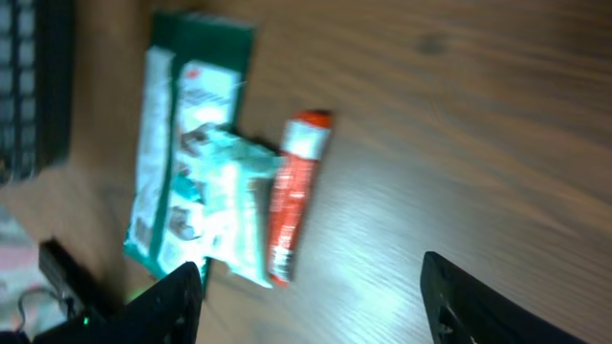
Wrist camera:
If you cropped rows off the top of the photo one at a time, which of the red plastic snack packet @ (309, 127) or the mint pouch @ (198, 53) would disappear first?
The mint pouch

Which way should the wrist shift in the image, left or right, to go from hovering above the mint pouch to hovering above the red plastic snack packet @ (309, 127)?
Right

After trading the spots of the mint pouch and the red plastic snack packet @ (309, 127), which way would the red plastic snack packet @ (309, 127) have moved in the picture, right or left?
Left

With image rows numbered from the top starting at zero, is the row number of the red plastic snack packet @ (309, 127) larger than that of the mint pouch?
Yes

